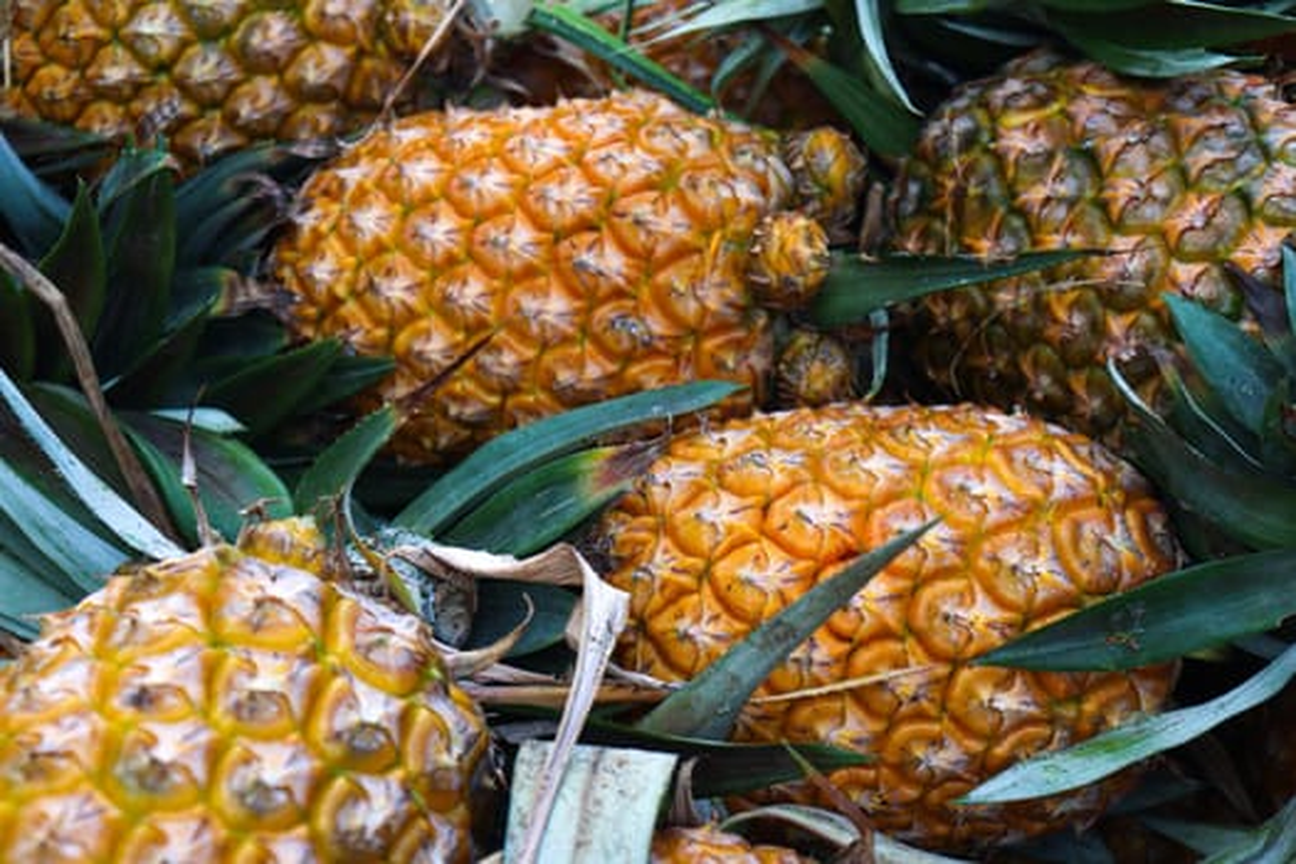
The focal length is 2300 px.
the golden pineapple peel at [909, 610] real width ... 10 cm
real length of the pineapple at [554, 255] ... 17 cm
est. length of the golden pineapple peel at [909, 610] ... 15 cm
the spiky green leaf at [549, 448] z distance from camera ... 62 cm
